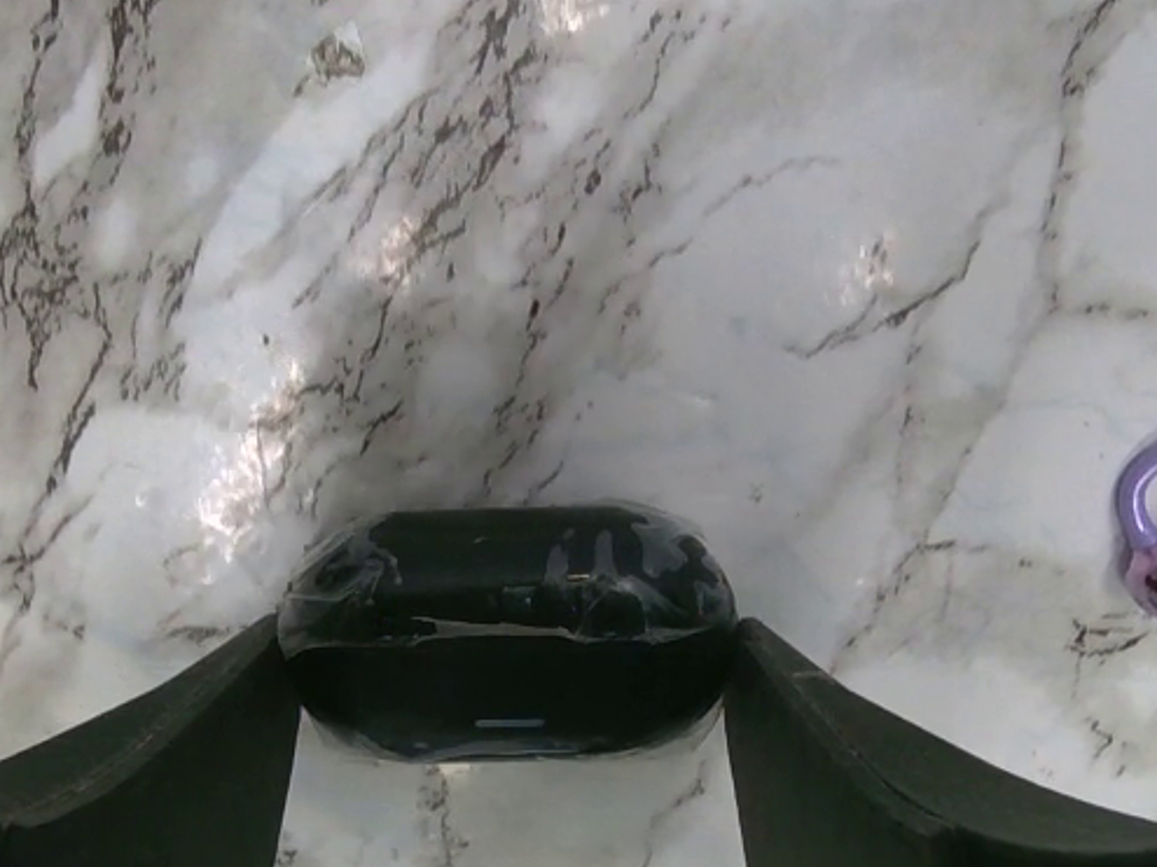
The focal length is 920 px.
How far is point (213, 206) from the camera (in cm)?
12.9
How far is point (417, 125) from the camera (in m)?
0.126
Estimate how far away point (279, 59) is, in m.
0.123
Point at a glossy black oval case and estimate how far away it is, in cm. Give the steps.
Location: (508, 622)
Opposite edges: (279, 642), (734, 626)
Span in the image = √((734 − 279)² + (642 − 626)²) = 455 px
True span ≈ 6.4 cm
Depth = focal length × true span ÷ span in the image = 920 × 6.4 ÷ 455 = 12.9 cm
